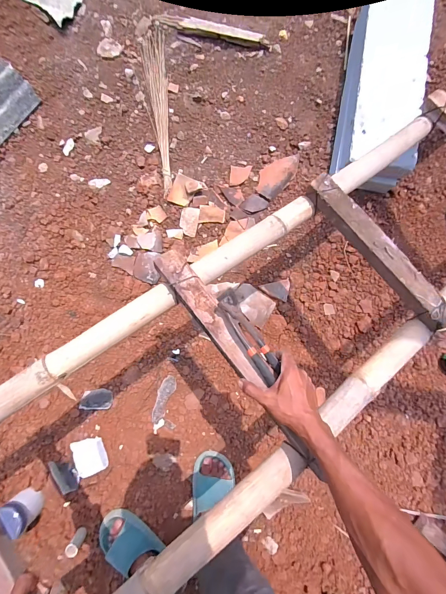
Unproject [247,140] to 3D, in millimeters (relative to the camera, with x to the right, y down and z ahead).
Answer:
(83, -542, 1052)

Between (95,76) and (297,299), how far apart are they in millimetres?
1006

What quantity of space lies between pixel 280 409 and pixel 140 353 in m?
0.611

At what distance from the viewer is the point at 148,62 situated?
3.363 feet

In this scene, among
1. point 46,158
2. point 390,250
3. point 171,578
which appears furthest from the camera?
point 46,158

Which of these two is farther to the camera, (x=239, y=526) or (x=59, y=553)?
(x=59, y=553)

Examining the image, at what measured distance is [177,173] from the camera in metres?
1.018

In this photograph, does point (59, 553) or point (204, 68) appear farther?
point (204, 68)

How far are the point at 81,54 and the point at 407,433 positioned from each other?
1668 millimetres

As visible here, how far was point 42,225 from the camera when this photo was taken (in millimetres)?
975

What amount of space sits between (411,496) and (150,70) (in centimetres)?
165.2

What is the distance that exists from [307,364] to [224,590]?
595 millimetres

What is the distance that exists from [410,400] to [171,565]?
2.946 ft

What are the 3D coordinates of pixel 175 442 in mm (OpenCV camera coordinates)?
(-148, 457, 955)

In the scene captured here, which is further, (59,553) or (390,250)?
(59,553)

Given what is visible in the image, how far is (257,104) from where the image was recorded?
105.3 cm

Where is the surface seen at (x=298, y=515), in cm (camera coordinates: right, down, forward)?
(23.7, 68.9, 95.9)

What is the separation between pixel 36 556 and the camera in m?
0.902

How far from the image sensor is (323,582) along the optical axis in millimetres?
944

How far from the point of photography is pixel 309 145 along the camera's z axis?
41.44 inches

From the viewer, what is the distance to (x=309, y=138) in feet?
3.470

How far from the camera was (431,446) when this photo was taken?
1013mm

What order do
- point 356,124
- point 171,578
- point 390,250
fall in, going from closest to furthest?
1. point 171,578
2. point 390,250
3. point 356,124
